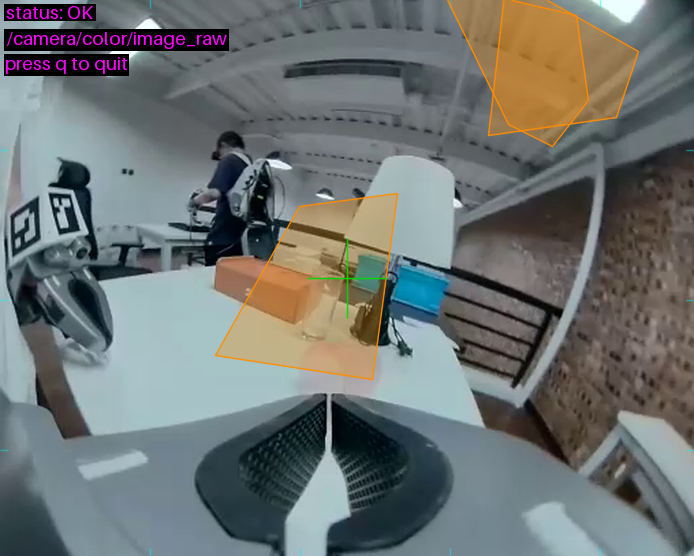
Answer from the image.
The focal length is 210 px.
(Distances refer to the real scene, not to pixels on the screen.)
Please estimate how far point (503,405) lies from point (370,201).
2.21 m
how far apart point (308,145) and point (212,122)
2.19 m
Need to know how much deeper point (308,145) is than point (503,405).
3.01 m
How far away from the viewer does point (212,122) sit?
3.03 m
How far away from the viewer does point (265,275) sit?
0.45 m
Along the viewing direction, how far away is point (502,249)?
3.22 m
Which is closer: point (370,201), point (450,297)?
point (370,201)
